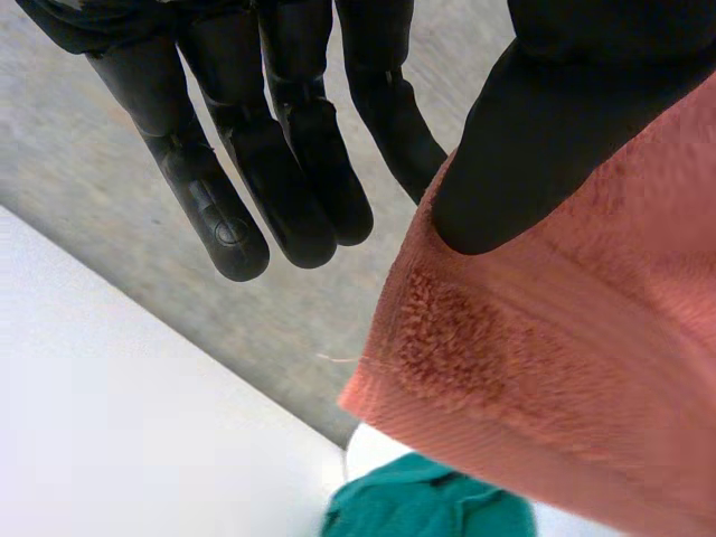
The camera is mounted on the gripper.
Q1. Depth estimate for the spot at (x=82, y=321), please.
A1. Approximately 0.599 meters.

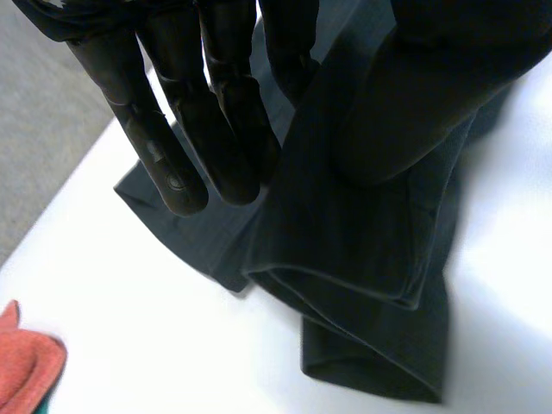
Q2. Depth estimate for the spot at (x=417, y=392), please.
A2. Approximately 0.167 meters.

